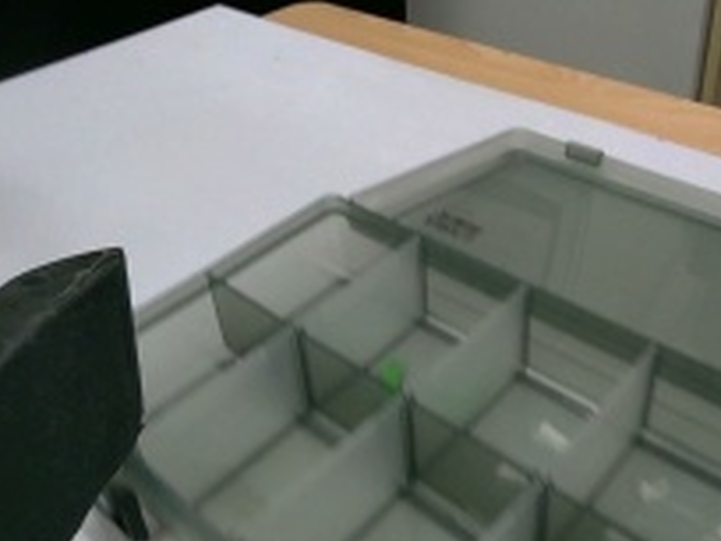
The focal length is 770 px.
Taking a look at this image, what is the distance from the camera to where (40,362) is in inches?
2.83

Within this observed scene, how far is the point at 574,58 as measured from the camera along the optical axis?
5.108ft

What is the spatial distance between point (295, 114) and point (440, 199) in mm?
156

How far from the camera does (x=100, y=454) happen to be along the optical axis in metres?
0.083

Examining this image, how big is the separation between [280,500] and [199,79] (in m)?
0.389

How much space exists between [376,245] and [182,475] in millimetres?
121

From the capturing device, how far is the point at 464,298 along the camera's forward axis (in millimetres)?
294

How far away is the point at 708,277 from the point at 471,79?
272mm

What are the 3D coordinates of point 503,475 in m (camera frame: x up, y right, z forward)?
(-0.056, 0.040, 0.212)

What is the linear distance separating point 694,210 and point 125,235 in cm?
27.3

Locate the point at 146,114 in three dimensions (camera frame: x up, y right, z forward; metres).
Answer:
(0.099, -0.134, 0.496)

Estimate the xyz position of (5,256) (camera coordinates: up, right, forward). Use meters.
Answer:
(0.007, -0.167, 0.382)

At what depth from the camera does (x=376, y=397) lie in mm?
239

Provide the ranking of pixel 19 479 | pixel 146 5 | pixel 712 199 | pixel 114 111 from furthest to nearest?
pixel 146 5 > pixel 114 111 > pixel 712 199 > pixel 19 479

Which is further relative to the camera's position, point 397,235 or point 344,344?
point 397,235

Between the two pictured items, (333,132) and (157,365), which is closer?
(157,365)

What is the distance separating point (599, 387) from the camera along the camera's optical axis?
26.2 cm

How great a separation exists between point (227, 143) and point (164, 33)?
0.685 ft

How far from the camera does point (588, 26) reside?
1497mm

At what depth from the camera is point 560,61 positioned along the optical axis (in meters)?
1.583

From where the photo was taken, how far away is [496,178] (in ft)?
1.238

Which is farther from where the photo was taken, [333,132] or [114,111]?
[114,111]

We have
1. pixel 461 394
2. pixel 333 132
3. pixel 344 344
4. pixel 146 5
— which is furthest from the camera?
pixel 146 5
